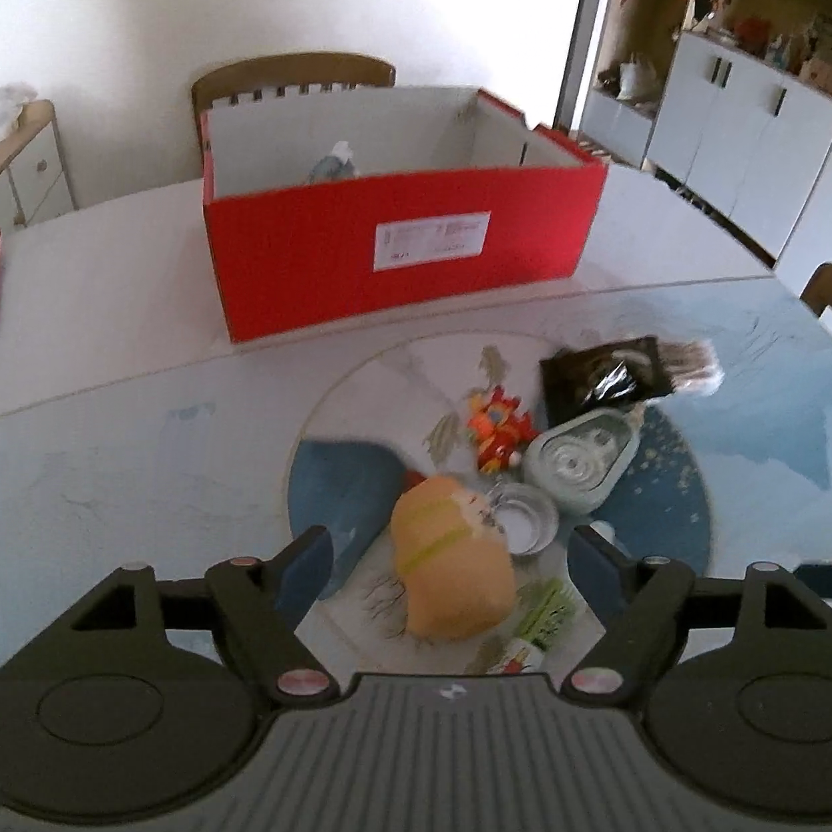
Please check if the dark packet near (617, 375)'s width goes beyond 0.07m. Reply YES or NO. NO.
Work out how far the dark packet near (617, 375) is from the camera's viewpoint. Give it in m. 0.290
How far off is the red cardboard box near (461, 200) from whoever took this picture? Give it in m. 0.300
